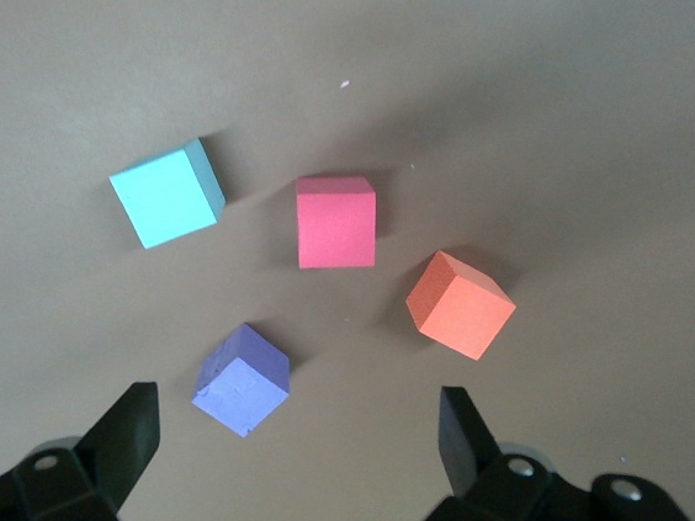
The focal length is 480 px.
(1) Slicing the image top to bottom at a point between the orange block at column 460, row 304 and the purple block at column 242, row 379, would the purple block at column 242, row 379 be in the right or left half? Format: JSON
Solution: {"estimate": "left"}
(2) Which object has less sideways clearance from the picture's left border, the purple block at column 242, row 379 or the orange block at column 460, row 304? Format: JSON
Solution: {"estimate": "the purple block"}
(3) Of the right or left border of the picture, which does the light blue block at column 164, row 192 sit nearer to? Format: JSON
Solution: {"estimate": "left"}
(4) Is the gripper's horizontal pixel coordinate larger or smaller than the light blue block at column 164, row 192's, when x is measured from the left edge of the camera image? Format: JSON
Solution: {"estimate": "larger"}
